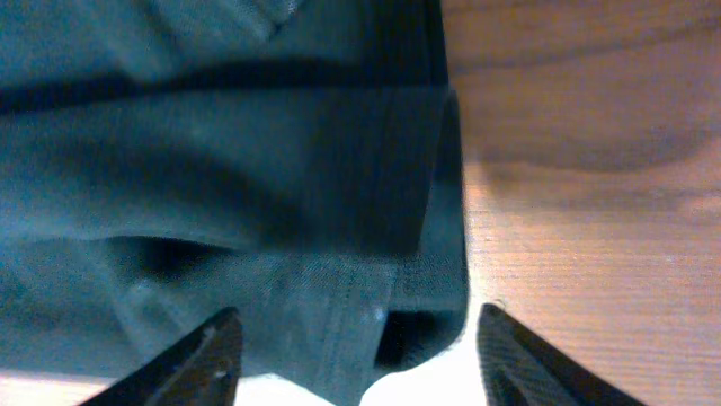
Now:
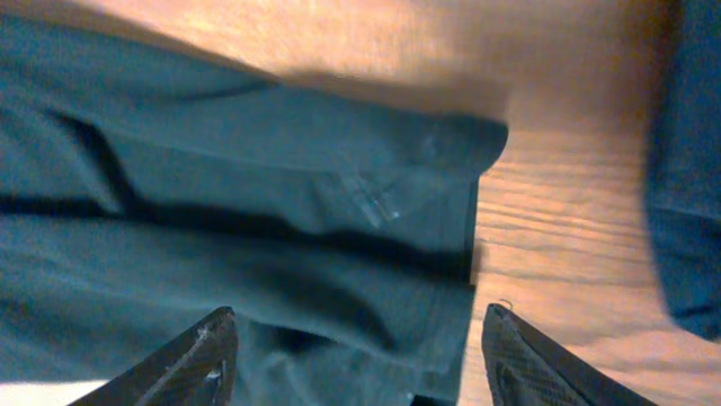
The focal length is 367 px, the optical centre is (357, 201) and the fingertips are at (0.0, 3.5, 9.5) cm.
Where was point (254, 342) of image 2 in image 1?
[107, 268]
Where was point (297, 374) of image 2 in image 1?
[184, 308]
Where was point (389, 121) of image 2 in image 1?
out of view
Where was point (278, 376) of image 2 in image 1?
[157, 313]
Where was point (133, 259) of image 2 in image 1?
out of view
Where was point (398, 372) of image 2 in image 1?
[353, 278]
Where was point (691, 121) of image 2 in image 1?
out of view
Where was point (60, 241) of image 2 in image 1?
out of view
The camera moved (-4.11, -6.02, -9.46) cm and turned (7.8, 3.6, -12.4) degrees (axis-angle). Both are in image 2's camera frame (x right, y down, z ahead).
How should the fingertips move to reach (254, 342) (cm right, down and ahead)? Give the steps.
In image 1: (107, 268)
Lens distortion: small
Without the rotation = (107, 268) rotated by (-7.8, -3.6, 12.4) degrees = (50, 262)
Disparity in x = 50 - 254 = -204 px
Pixels from centre = 50 - 357 = -307 px
Depth = (focal length * move right - pixels from centre * move ahead) / disparity = (367 * (-4.11) - (-307) * (-9.46)) / (-204) = (-1508.37 - 2904.22) / (-204) = -4412.59 / (-204) = 21.6 cm
Right of the camera = (x - centre x) * depth / focal length = (254 - 357) * 21.6 / 367 = -6.1 cm
Down from the camera = (y - centre y) * depth / focal length = (342 - 201) * 21.6 / 367 = 8.3 cm
Offset = (right, down, depth) - fingertips = (-6.1, 8.3, 21.6) - (0.0, 3.5, 9.5) = (-6.1, 4.8, 12.1) cm
Between the fingers? no
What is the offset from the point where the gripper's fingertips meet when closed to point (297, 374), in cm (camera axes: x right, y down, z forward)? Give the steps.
In image 1: (184, 308)
Lens distortion: small
Without the rotation = (184, 308) rotated by (-7.8, -3.6, 12.4) degrees = (120, 323)
Disparity in x = 120 - 297 = -177 px
Pixels from centre = 120 - 357 = -237 px
Depth = (focal length * move right - pixels from centre * move ahead) / disparity = (367 * (-4.11) - (-237) * (-9.46)) / (-177) = (-1508.37 - 2242.02) / (-177) = -3750.39 / (-177) = 21.2 cm
Right of the camera = (x - centre x) * depth / focal length = (297 - 357) * 21.2 / 367 = -3.5 cm
Down from the camera = (y - centre y) * depth / focal length = (374 - 201) * 21.2 / 367 = 10.0 cm
Offset = (right, down, depth) - fingertips = (-3.5, 10.0, 21.2) - (0.0, 3.5, 9.5) = (-3.5, 6.5, 11.7) cm
Between the fingers? no
